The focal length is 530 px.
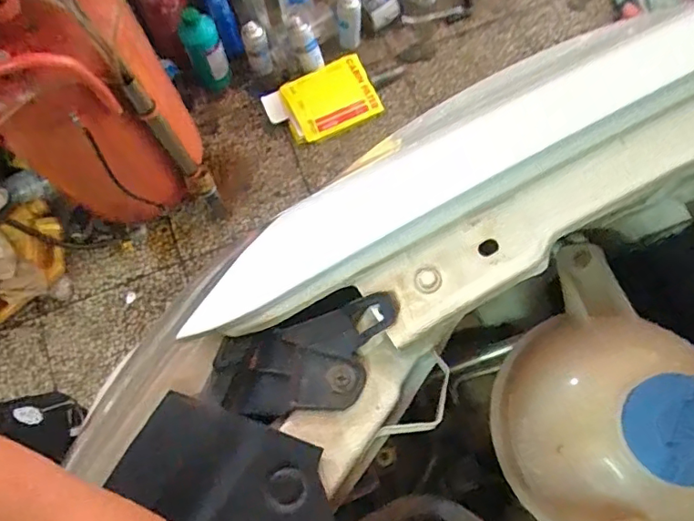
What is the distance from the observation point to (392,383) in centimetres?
34.9

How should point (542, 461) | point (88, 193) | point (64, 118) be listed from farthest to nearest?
point (88, 193) > point (64, 118) > point (542, 461)

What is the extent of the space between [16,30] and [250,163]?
0.656 meters

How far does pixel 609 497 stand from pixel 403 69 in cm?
142.1

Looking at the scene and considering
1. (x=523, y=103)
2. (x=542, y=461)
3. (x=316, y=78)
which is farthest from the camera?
(x=316, y=78)

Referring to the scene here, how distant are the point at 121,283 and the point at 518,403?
4.049 ft

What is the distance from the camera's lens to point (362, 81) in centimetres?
151.7

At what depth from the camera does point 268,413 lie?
1.150 ft

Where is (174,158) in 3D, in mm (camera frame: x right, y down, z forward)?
(-401, -236, 1233)

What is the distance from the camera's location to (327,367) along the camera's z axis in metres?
0.351

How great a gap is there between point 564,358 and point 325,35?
1.469m

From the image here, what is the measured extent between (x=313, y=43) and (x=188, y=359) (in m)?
1.297

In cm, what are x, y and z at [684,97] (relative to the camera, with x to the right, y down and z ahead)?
(22.6, -11.0, 35.6)

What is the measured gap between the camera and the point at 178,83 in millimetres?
1580

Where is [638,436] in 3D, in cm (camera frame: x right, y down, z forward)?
(16.6, 10.0, 30.2)

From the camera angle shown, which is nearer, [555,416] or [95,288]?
[555,416]

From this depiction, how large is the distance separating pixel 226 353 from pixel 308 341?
0.057m

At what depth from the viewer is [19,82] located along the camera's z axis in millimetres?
874

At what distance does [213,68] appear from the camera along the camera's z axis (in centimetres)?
156.1

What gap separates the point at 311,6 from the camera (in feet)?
5.100

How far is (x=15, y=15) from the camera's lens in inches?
35.00

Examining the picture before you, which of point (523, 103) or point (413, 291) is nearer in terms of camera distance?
point (413, 291)

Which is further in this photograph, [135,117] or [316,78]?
[316,78]
